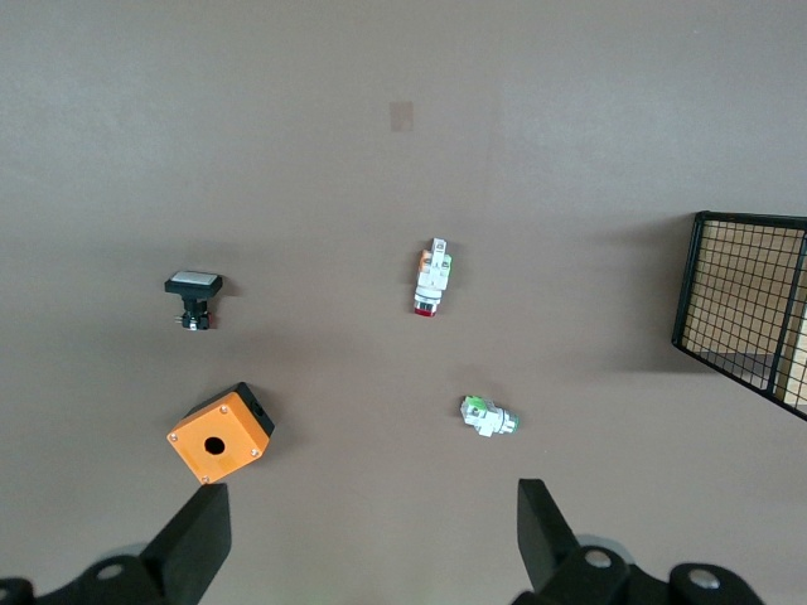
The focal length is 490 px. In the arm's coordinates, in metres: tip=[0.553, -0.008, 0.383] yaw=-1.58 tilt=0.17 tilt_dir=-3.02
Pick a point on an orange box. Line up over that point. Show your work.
Orange box: at (222, 435)
Spot straight below the gripper: (390, 274)
Offset right in the picture: about -0.180 m
Offset up in the picture: about -0.156 m
Picture right, in the arm's axes = (cos(yaw), sin(yaw)) = (cos(-1.58), sin(-1.58)) = (-0.009, -1.000)
Picture up, in the arm's axes = (-sin(yaw), cos(yaw)) = (1.000, -0.009)
Move = offset right * picture right + offset up * picture up = -0.180 * (-0.009, -1.000) + (-0.156) * (1.000, -0.009) = (-0.154, 0.181) m
Target = tip + move = (0.553, -0.008) + (-0.154, 0.181) = (0.399, 0.173) m
Length of the move = sqrt((-0.154)^2 + 0.181^2) = 0.238 m
Lined up to begin with (within 0.02 m)? 0.238 >= 0.02, so no
